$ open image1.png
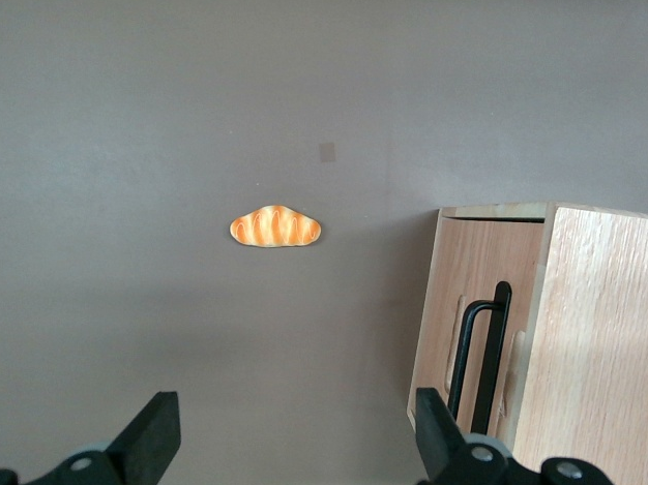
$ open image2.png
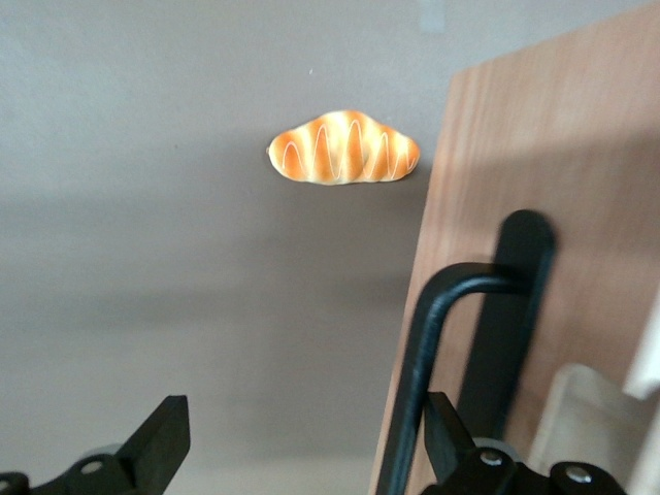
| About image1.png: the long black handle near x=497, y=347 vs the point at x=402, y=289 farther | point at x=402, y=289 |
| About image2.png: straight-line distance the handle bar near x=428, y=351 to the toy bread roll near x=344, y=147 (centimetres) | 23 |
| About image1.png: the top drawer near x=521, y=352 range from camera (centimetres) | 33 |
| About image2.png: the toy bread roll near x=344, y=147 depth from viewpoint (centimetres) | 33 |
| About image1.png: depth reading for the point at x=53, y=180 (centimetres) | 63 |
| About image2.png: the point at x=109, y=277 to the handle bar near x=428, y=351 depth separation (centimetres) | 24 |
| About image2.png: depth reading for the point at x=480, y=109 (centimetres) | 18 |
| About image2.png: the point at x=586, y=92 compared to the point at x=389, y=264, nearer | point at x=586, y=92 |
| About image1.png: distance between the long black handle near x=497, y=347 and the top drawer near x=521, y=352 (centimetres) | 4 |
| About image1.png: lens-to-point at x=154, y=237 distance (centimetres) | 63 |
